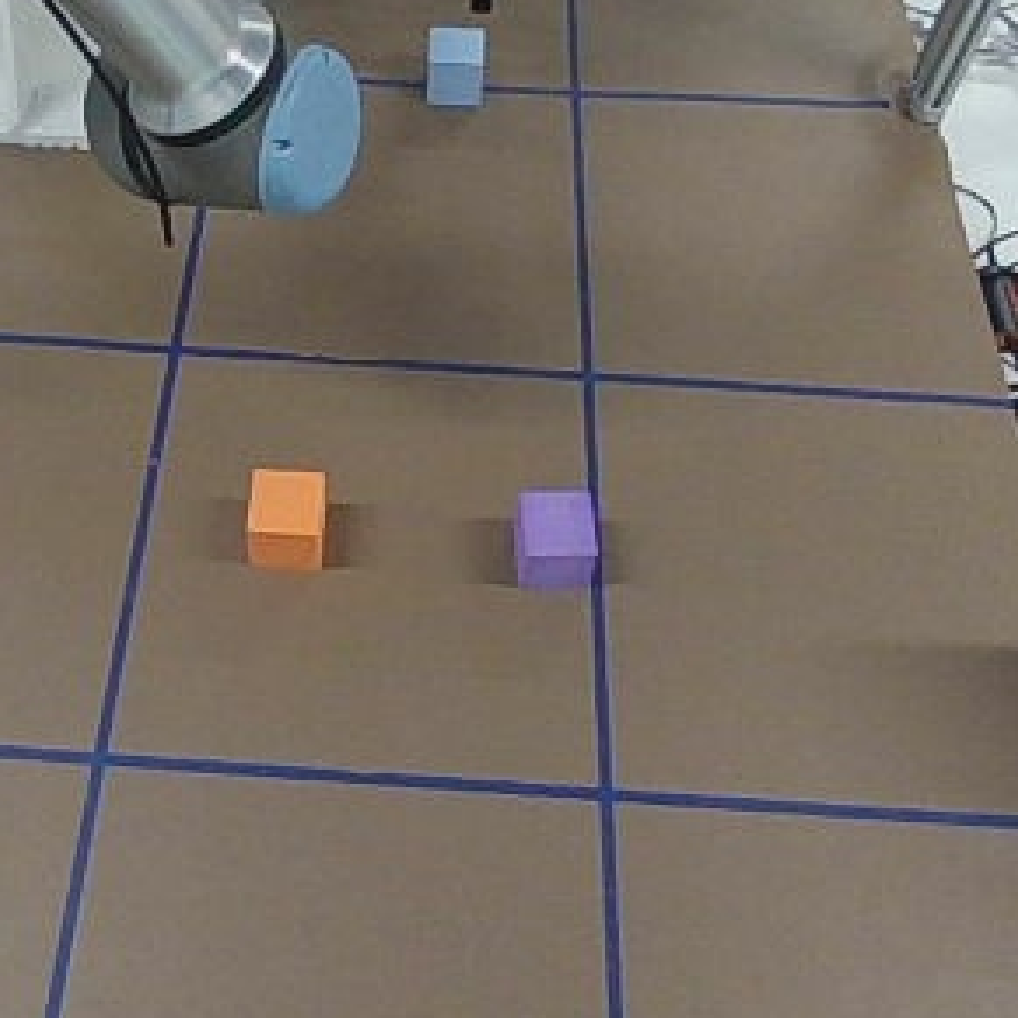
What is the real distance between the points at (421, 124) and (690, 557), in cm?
58.0
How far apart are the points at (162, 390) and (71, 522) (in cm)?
15.9
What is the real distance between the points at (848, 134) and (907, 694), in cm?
65.1
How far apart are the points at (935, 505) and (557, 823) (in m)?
0.46
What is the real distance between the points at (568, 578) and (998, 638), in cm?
35.9
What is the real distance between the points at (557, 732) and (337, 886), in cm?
21.2
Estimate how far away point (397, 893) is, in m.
0.96
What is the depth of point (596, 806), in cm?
99.9
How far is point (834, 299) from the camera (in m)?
1.29
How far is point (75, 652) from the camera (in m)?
1.07
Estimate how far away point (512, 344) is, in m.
1.25
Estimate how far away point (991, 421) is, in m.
1.20
